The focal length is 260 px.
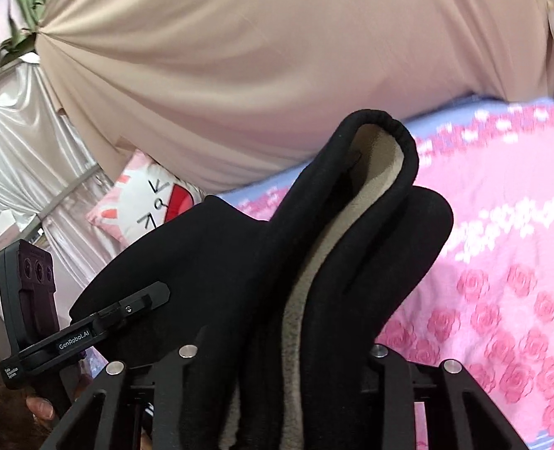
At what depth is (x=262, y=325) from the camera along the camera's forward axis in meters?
0.086

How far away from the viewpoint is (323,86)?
46.2 cm

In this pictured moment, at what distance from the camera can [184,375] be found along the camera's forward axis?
0.215 feet

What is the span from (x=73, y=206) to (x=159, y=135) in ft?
1.576

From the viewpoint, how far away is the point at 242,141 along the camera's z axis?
672mm

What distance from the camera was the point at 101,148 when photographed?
85.0 centimetres

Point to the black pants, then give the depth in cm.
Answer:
[327, 278], 8.4 cm

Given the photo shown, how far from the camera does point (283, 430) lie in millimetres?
56

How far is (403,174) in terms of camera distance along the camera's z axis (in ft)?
0.299

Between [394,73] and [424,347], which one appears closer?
[424,347]

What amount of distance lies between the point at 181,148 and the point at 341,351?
0.828 m

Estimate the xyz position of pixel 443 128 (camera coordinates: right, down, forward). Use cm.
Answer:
(34.6, -20.7, 42.4)

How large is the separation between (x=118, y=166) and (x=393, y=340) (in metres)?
1.114

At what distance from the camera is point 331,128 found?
0.550 meters

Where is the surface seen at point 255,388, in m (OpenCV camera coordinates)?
(-0.007, 0.051, 0.068)

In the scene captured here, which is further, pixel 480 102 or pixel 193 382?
pixel 480 102

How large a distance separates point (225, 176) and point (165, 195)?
0.252 m

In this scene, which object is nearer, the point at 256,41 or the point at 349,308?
the point at 349,308
